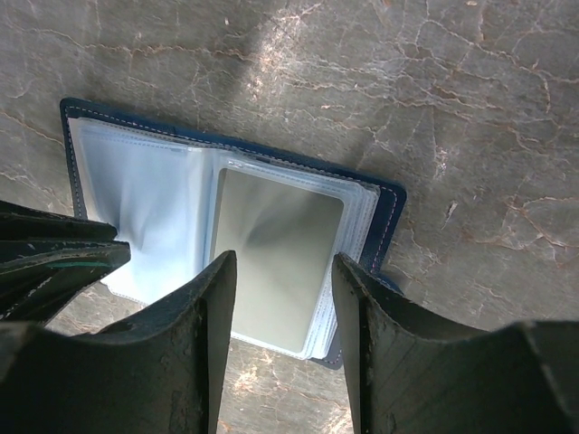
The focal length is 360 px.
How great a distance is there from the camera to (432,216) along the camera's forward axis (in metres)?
0.147

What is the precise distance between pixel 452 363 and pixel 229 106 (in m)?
0.131

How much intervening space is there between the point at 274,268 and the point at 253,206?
0.106ft

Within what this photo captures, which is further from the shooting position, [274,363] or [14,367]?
[274,363]

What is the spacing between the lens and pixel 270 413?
218 mm

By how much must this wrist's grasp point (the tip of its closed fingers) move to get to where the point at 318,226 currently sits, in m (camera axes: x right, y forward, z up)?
(0.016, 0.007, 0.014)

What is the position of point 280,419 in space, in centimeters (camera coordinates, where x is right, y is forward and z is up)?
(-0.4, 21.8, -12.4)

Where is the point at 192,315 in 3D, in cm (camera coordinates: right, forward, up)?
(-2.3, 8.5, -2.3)

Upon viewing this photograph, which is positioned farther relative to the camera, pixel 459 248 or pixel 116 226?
pixel 116 226

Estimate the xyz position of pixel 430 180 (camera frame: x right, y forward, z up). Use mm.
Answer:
(57, 141, 15)

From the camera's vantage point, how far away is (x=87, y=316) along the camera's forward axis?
0.738 feet

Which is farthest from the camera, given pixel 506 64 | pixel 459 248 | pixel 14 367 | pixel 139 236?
pixel 139 236

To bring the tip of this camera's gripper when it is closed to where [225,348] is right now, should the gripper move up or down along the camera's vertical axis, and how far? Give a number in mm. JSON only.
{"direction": "down", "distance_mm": 28}

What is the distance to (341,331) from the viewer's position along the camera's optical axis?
0.417 feet

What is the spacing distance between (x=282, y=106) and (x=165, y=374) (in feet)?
0.365

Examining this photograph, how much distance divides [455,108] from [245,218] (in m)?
0.097

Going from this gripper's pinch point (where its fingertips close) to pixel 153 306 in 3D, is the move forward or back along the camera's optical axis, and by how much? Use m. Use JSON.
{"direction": "back", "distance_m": 0.058}

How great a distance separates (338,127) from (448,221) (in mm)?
59

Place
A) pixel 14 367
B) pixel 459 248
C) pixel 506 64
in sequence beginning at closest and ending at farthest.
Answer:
1. pixel 14 367
2. pixel 506 64
3. pixel 459 248

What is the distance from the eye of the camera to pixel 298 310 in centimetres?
17.6

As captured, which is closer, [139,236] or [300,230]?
[300,230]

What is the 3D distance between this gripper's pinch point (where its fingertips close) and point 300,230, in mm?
18

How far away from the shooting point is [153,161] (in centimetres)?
16.4

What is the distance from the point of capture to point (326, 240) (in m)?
0.158

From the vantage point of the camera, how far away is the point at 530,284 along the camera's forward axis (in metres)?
0.148

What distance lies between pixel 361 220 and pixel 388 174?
2.2cm

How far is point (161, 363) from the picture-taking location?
0.061 m
